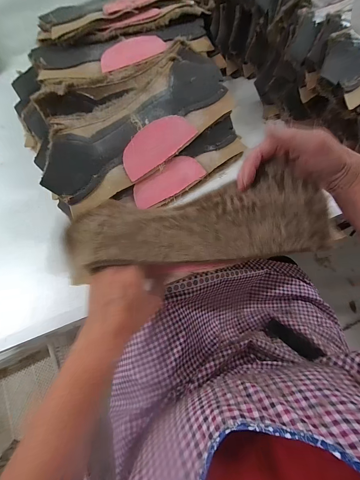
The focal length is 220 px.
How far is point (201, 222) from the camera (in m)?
0.257
